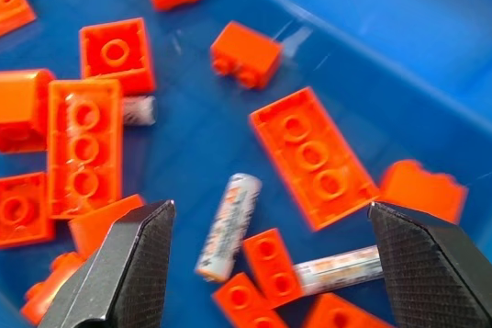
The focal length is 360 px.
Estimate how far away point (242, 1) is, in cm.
18.7
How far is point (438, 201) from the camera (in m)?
0.139
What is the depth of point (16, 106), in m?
0.144
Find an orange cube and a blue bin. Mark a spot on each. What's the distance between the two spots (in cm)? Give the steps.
Orange cube: pixel (3, 112), depth ≈ 14.3 cm
Blue bin: pixel (393, 83), depth ≈ 16.8 cm
Offset in the image plane ≈ 16.8 cm
Depth offset = 16.8 - 14.3 = 2.5 cm
Distance = √(offset in the image plane² + depth offset²) = √(16.8² + 2.5²) = 17.0 cm
